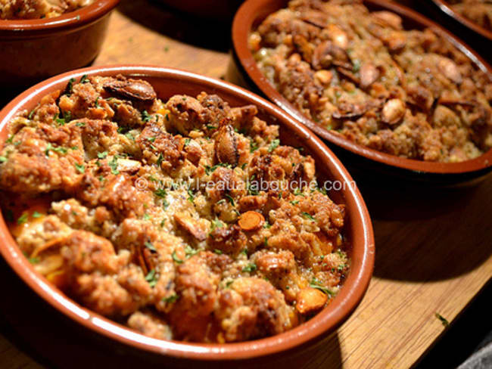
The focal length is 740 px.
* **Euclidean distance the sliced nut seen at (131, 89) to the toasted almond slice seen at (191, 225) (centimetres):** 7
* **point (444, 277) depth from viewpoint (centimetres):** 35
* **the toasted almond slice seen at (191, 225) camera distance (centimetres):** 27
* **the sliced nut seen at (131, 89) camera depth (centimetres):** 30
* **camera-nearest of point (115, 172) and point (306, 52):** point (115, 172)
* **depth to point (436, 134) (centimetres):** 37
